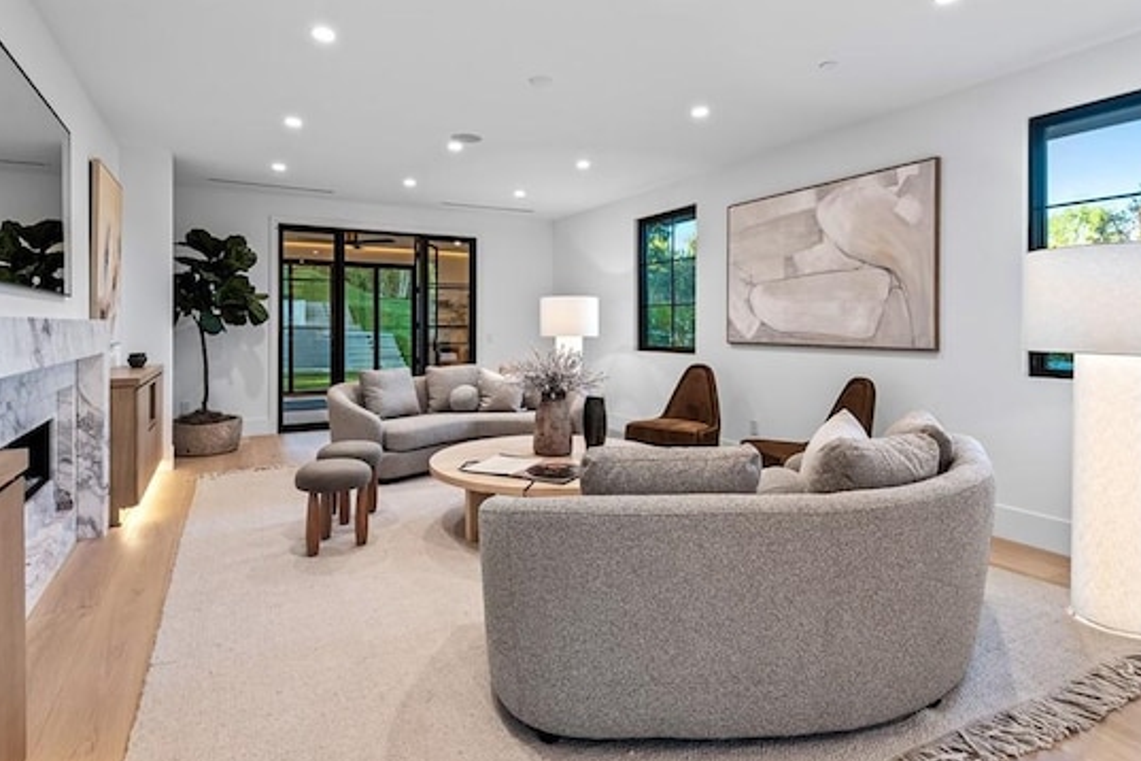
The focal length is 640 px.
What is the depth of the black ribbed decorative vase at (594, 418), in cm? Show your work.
Opposite edges: (594, 395), (594, 447)
Real size ≈ 30.2 cm
Apparent size = 447 - 395 = 52 px
Depth = focal length × real size / apparent size = 640 × 30.2 / 52 = 371.7 cm
